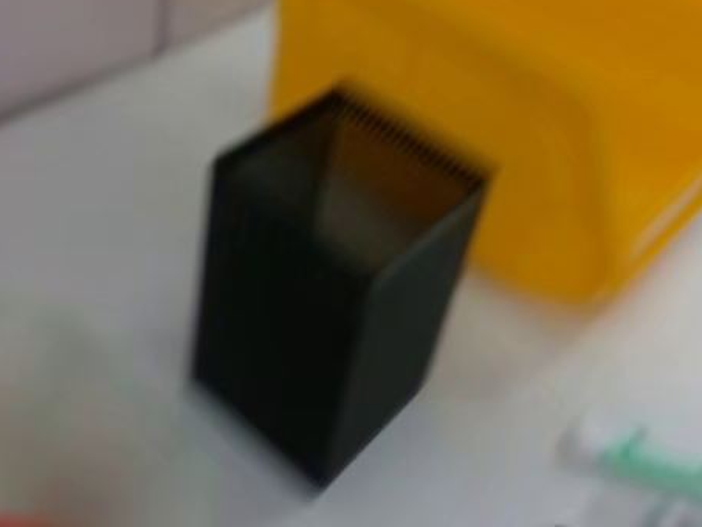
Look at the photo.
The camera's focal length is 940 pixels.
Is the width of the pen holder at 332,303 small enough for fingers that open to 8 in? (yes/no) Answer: Yes.
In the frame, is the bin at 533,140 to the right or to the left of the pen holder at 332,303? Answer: Right.
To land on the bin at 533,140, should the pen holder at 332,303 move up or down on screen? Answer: Up.
